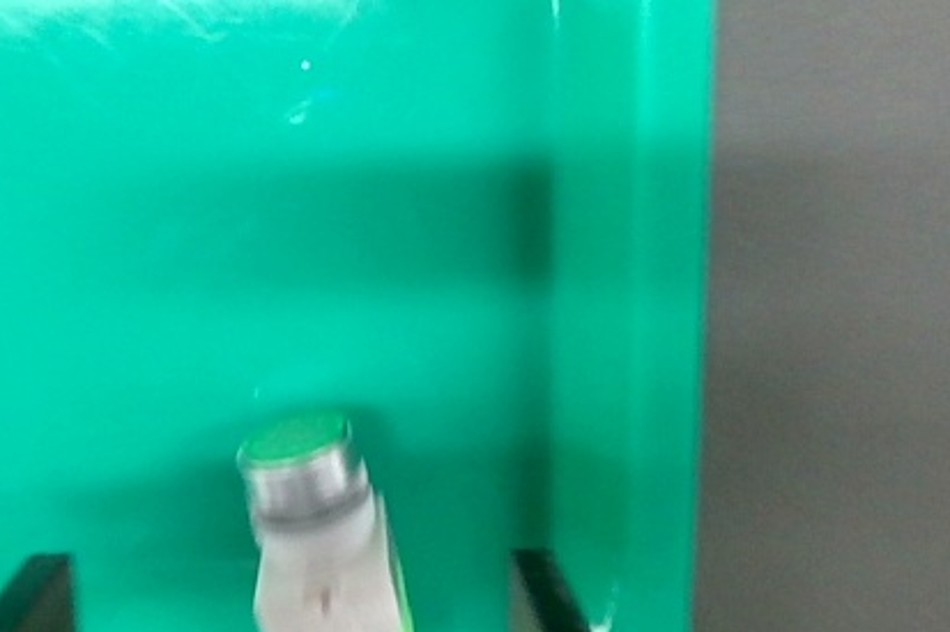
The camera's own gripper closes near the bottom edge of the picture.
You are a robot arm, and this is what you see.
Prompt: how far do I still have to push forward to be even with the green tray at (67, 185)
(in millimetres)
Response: Approx. 44 millimetres.

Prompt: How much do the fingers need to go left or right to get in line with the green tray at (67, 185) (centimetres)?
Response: Left by 5.3 centimetres.

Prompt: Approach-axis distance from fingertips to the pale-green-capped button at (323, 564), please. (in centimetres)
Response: Approx. 2.6 centimetres.

